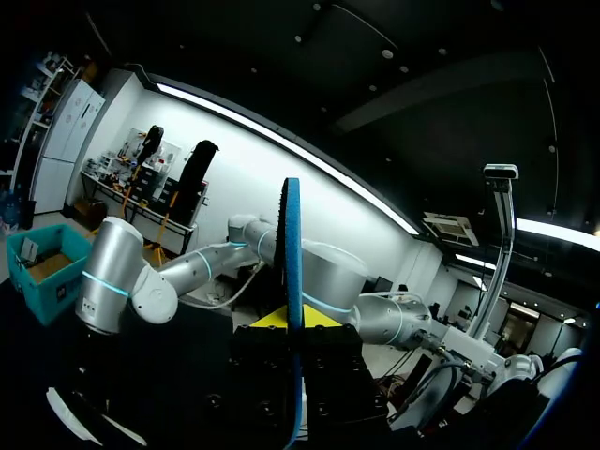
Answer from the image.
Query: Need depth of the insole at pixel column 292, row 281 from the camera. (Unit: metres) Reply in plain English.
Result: About 0.09 m from the camera.
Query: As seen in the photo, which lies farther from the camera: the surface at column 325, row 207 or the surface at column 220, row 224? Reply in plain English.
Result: The surface at column 325, row 207, I'd say.
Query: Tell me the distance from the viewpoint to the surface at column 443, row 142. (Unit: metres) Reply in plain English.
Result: Looks like 1.96 m.
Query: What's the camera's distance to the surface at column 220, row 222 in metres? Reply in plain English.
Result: 2.96 m from the camera.
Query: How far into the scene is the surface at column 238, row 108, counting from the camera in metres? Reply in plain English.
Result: Depth: 2.49 m.
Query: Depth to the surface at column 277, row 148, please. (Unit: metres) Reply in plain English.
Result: That's 3.17 m.
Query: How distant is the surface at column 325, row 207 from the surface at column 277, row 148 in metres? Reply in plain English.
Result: Roughly 1.37 m in a straight line.
